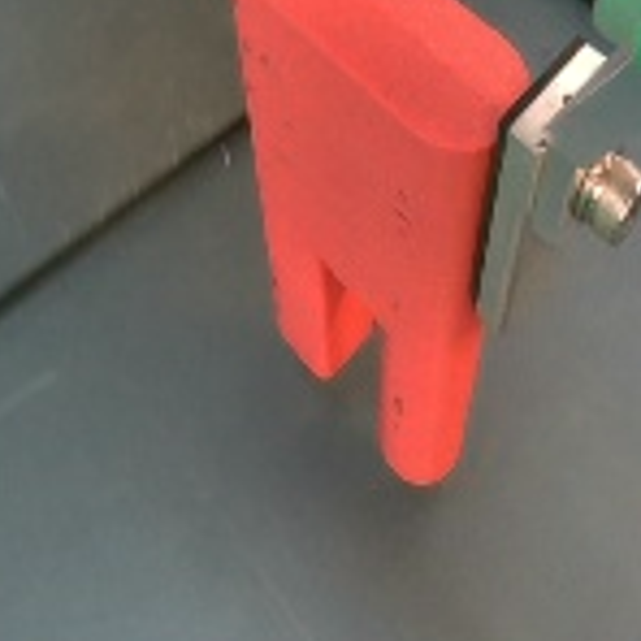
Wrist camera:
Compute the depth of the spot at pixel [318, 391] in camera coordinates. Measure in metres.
Approximately 0.229 m.
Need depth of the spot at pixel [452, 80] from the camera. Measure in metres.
Approximately 0.113 m.
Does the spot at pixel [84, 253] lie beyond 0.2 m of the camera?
Yes.
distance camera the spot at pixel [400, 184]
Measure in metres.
Approximately 0.121 m.
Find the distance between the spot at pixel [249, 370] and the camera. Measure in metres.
Approximately 0.234 m.
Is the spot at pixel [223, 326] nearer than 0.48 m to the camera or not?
Yes.
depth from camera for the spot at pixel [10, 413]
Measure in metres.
Approximately 0.229 m.
